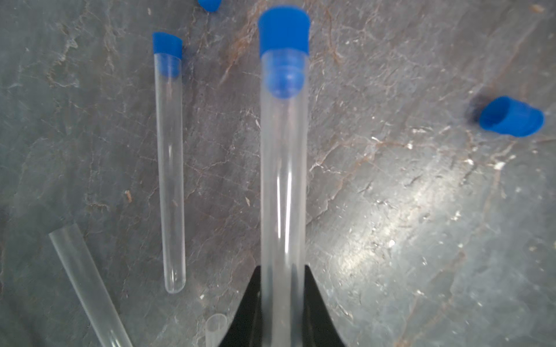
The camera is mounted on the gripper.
Kindly provide the distance between the grey table @ (421, 210) and point (86, 247). In cm, please.
=> About 24.3 cm.
Distance from camera to point (216, 292) minus distance to point (329, 121): what is it (cm)?
=> About 2.4 cm.
Is the grey table @ (421, 210) further back in the scene than point (86, 247)?
=> No.
How far back from the lens is point (178, 254) (cm)?
=> About 13.9 cm.
